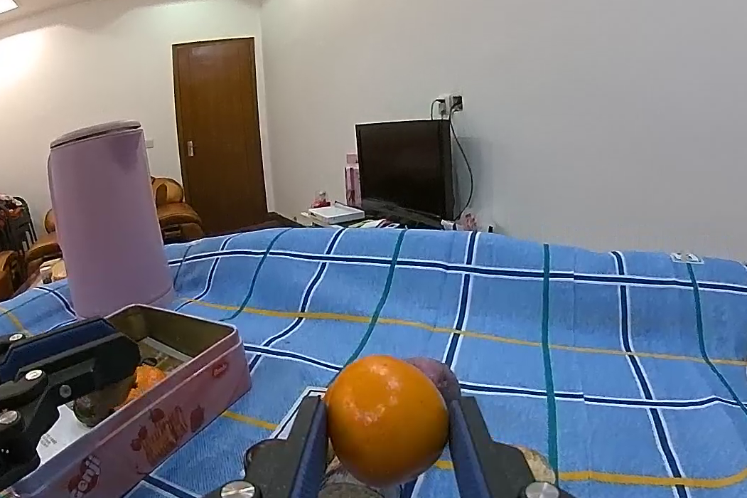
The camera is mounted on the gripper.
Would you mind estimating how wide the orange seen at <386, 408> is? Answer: 3.3 centimetres
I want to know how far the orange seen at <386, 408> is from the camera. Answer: 11.3 centimetres
